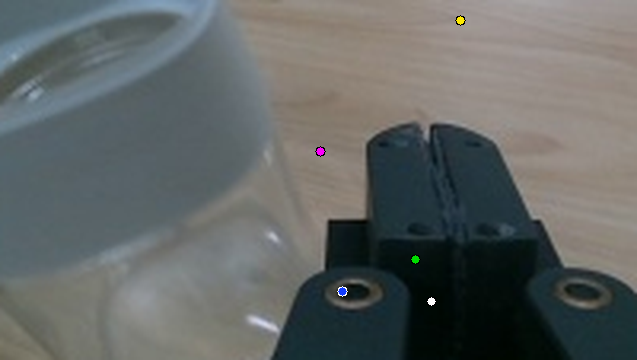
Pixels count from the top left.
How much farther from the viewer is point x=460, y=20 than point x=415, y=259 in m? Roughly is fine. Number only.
0.21
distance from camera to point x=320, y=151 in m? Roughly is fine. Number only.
0.25
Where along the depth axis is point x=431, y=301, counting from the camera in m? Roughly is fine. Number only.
0.08
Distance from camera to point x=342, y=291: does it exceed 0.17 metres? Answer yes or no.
No.
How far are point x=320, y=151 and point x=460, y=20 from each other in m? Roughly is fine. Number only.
0.09
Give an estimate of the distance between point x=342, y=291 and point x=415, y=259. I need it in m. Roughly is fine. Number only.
0.01
